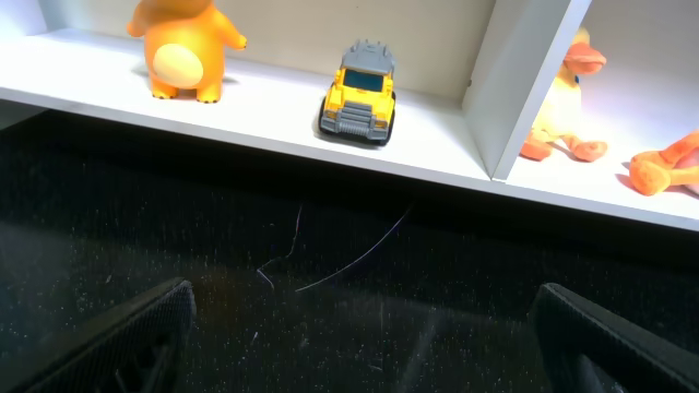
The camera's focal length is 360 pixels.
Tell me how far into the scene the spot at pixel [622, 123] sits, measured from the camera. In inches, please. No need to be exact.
16 inches

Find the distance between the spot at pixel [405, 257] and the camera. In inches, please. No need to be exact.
13 inches

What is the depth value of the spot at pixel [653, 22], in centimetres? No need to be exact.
35 centimetres

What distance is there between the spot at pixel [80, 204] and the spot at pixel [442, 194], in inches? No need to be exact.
15 inches

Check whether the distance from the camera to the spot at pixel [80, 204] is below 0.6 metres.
yes

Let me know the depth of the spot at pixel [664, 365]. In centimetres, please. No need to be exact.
6 centimetres

